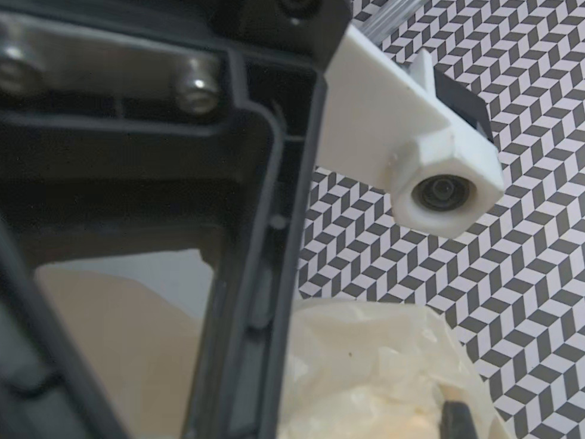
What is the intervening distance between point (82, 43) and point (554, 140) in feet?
1.901

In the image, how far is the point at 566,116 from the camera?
0.481 metres

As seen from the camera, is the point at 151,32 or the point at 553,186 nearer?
the point at 151,32

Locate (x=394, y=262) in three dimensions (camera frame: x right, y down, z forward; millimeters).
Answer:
(151, 59, 575)

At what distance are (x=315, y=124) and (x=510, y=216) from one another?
0.510 m

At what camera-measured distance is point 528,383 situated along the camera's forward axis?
1.431 ft

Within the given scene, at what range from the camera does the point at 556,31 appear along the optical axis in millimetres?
518

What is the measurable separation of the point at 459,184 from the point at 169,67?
8.8 cm

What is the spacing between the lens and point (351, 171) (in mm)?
124

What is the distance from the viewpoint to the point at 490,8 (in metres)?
0.591

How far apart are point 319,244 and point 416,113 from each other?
1.802 feet

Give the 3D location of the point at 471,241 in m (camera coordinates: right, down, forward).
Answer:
(0.249, 0.030, 0.518)

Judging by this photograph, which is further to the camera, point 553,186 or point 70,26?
point 553,186

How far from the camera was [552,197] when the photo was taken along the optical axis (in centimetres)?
46.8

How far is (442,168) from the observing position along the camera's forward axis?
0.110m

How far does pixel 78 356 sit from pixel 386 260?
21.53 inches

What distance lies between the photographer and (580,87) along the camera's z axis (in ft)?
1.570

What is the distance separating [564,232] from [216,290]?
519 millimetres

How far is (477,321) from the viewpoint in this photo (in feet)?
1.599

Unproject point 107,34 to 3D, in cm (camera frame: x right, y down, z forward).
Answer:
(-2.5, -2.4, 6.4)
